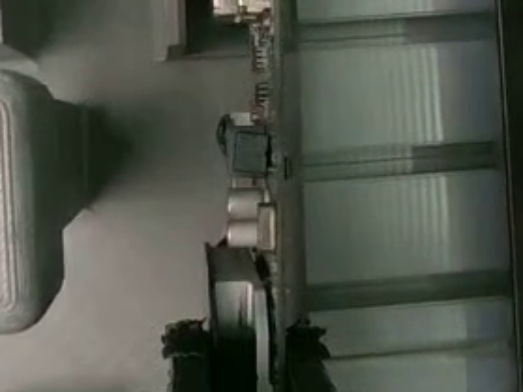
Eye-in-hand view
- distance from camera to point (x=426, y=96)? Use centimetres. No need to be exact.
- around 23 cm
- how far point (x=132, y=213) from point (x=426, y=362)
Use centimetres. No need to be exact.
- around 10 cm
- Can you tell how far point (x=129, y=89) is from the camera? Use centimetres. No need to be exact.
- around 21 cm
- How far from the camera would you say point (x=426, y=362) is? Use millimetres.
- around 238 mm
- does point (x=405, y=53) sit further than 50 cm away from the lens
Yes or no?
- no
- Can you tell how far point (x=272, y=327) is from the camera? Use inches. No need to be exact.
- around 6 in
